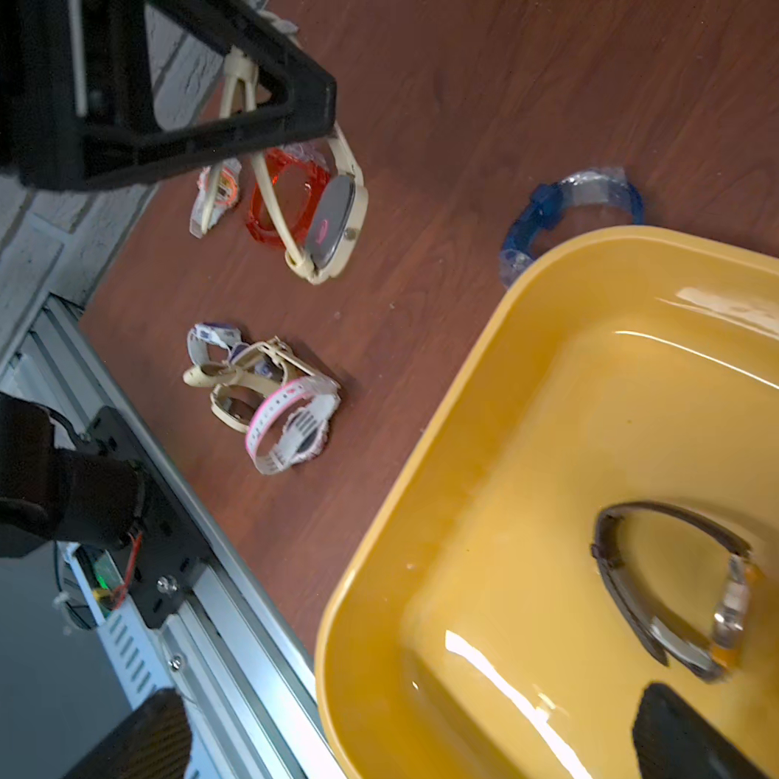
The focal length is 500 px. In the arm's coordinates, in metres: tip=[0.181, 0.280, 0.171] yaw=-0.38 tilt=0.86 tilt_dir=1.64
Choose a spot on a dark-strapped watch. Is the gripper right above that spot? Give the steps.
Dark-strapped watch: pixel (680, 591)
Going straight down, the gripper lands at: (567, 647)
Gap right in the picture ≈ 0.049 m
Gap up in the picture ≈ 0.023 m
Picture right, in the arm's axes = (cos(yaw), sin(yaw)) = (cos(-0.38), sin(-0.38)) = (0.929, -0.371)
Picture up, in the arm's axes = (-sin(yaw), cos(yaw)) = (0.371, 0.929)
Move = gap right × picture right + gap up × picture up = 0.049 × (0.929, -0.371) + 0.023 × (0.371, 0.929) = (0.054, 0.003) m
Target = tip + move = (0.181, 0.280) + (0.054, 0.003) = (0.235, 0.283) m
Distance to move = √(0.054² + 0.003²) = 0.054 m
Lined up (within 0.02 m)? 0.054 ≥ 0.02, so no
